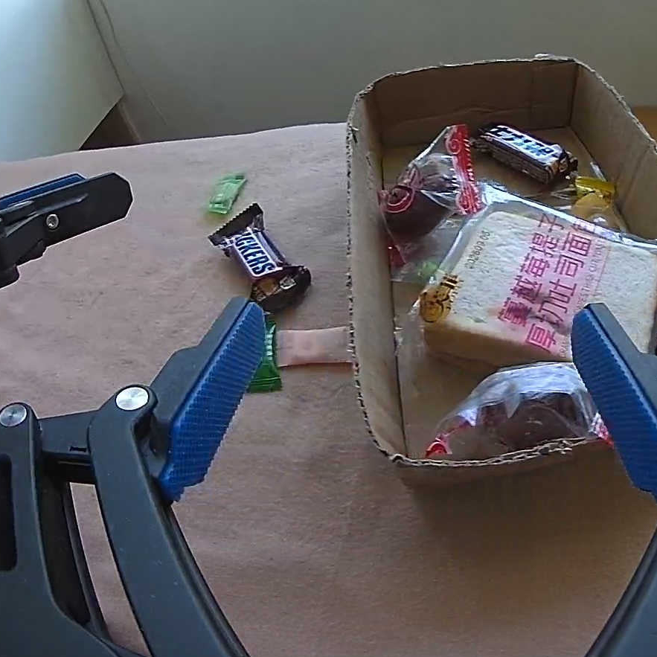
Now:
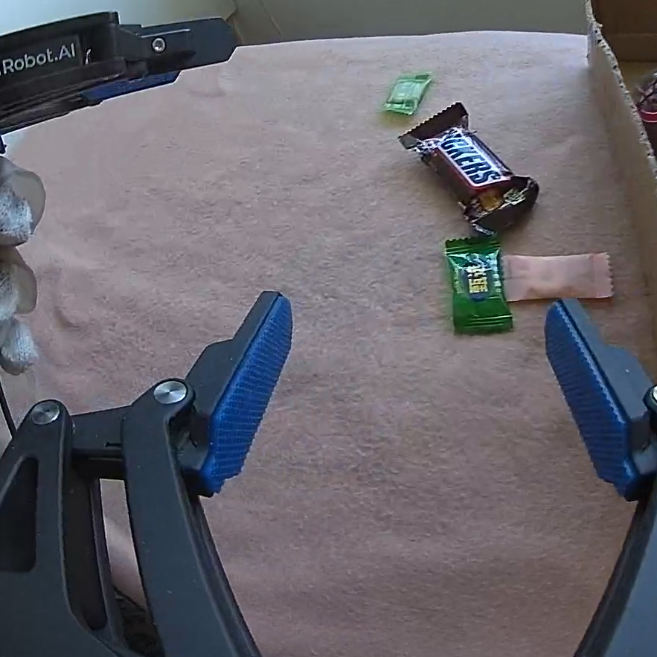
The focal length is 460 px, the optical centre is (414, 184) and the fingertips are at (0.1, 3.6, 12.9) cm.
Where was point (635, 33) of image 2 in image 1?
[419, 119]
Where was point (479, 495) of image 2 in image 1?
[256, 511]
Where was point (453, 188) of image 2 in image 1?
[245, 277]
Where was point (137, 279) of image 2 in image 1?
[33, 356]
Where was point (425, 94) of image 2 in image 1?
[240, 193]
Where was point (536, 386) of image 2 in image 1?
[296, 431]
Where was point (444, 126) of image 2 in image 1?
[244, 224]
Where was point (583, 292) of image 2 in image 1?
[337, 358]
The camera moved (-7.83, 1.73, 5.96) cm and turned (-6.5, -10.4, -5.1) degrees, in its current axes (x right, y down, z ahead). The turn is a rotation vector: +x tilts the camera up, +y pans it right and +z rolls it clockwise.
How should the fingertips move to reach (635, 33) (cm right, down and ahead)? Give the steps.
Match in image 1: (419, 119)
Lens distortion: too large to triangulate
Estimated depth: about 27.4 cm
Right of the camera: about 15.0 cm
Down from the camera: about -10.2 cm
Offset = (right, down, depth) - fingertips = (15.0, -10.2, 27.4) - (0.1, 3.6, 12.9) = (14.9, -13.8, 14.5) cm
Between the fingers? no
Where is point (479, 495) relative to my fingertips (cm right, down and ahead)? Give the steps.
Match in image 1: (256, 511)
Lens distortion: too large to triangulate
Estimated depth: about 13.6 cm
Right of the camera: about 2.3 cm
Down from the camera: about 11.2 cm
Offset = (right, down, depth) - fingertips = (2.3, 11.2, 13.6) - (0.1, 3.6, 12.9) = (2.2, 7.6, 0.7) cm
Between the fingers? no
